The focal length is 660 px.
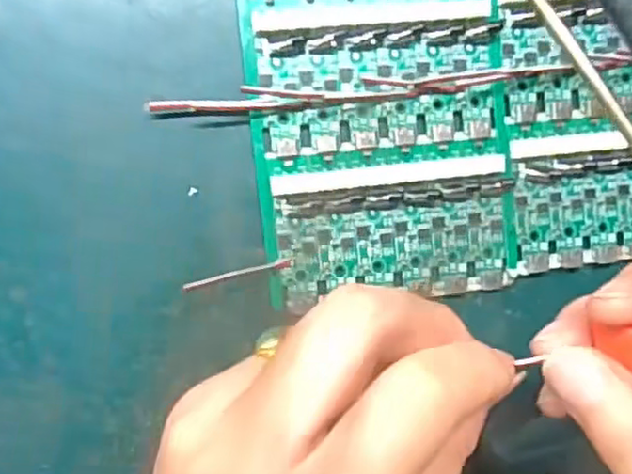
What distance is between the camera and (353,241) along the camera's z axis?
0.890ft

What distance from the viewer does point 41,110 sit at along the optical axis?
0.257 metres

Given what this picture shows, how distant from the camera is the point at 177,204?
0.265m

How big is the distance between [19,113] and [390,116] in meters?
0.143

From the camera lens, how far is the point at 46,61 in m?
0.256

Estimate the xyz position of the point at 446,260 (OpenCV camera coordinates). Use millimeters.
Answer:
(55, 10, 277)

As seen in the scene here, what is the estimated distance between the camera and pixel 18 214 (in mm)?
257

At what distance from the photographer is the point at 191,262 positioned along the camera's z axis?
10.47 inches

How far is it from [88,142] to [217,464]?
0.511 feet

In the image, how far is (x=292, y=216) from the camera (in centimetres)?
26.7

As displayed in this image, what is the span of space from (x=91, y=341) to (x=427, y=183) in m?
0.147

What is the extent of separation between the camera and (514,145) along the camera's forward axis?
277mm

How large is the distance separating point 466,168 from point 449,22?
0.060 m

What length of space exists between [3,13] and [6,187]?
2.53 inches

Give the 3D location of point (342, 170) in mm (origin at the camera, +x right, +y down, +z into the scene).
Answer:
(11, -26, 267)

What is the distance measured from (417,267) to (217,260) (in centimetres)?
8.2

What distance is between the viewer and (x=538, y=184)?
0.280m

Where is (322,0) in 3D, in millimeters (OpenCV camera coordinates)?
(3, -94, 267)
